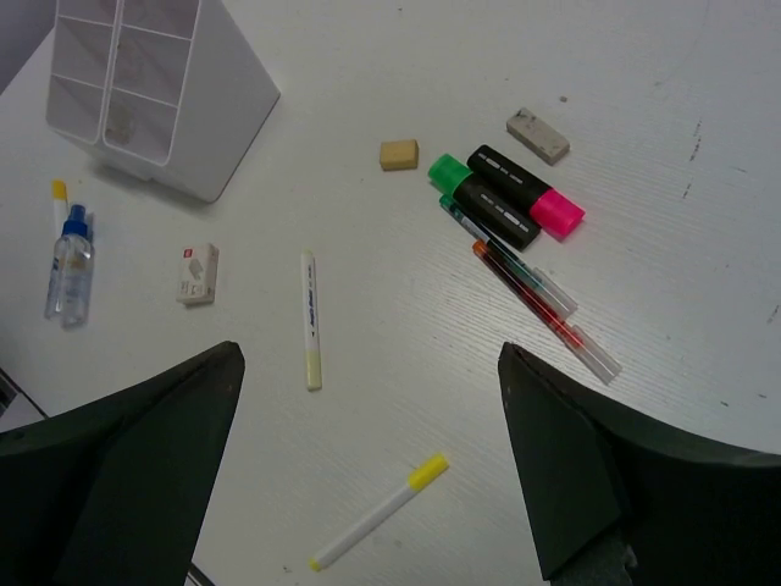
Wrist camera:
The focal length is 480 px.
1. longest dimension the blue-capped bottle at <71, 264>
13.2 cm
2. Roughly how far is the boxed eraser at <198, 272> from the white pen at <314, 320> in the actual scene?
12.6 cm
3. If I'm looking through this camera, how far away is the blue-capped bottle at <71, 264>?
50.9 cm
4. Work out how far the boxed eraser at <198, 272> is from the camera's viewpoint.
43.8 cm
